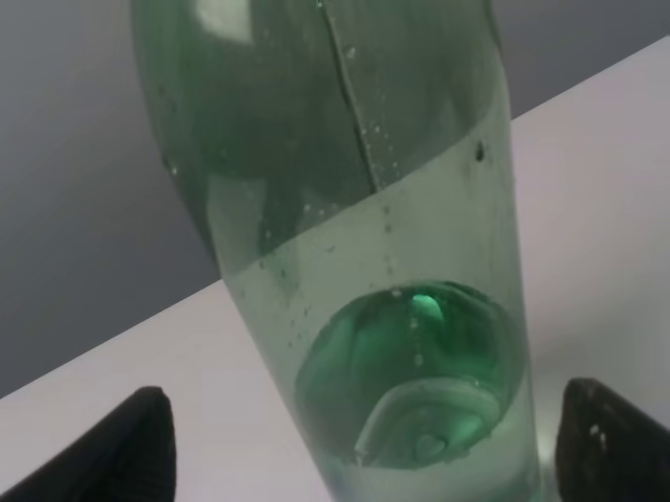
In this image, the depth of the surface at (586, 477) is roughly 93 mm.
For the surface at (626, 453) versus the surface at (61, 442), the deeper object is the surface at (61, 442).
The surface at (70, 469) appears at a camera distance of 79 mm.
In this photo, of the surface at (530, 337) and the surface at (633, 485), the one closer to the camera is the surface at (633, 485).
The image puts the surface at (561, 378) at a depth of 225 mm.
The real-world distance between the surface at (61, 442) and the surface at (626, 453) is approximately 270 mm.
